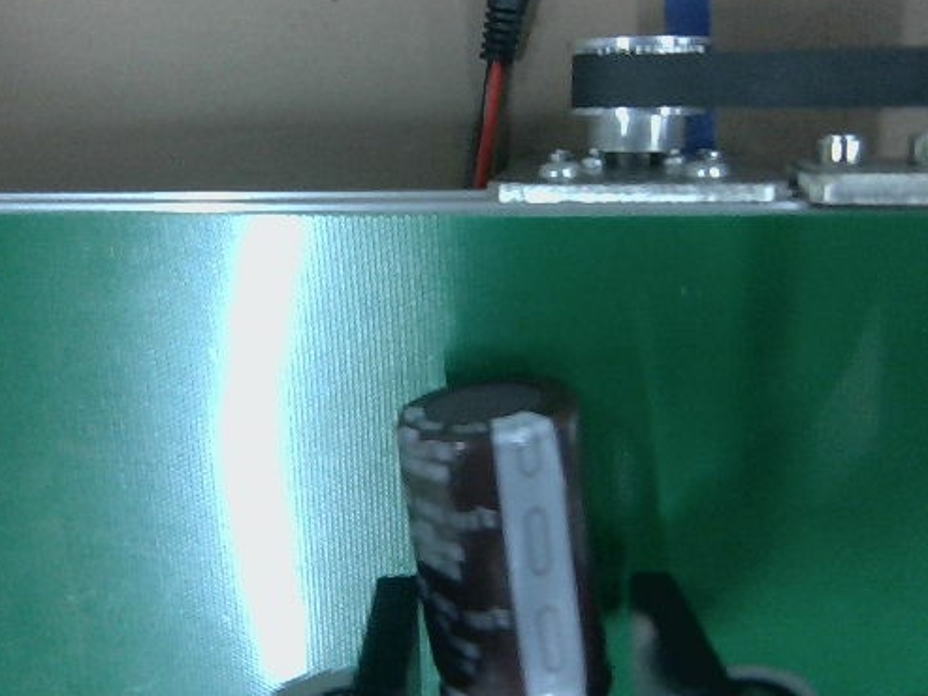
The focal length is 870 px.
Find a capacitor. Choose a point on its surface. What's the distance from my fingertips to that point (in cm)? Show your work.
Where the fingertips would meet: pixel (525, 625), depth ≈ 16.0 cm
Capacitor: pixel (490, 450), depth ≈ 13.2 cm
Forward = object depth - fingertip depth = 13.2 - 16.0 = -2.8 cm
Right of the fingertips ≈ -0.7 cm
Down from the fingertips ≈ -3.7 cm
Straight-line distance = √(forward² + right² + down²) = √((-2.8)² + (-0.7)² + (-3.7)²) = 4.7 cm
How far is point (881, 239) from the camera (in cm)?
14.0
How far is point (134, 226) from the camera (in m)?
0.161
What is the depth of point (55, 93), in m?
0.230
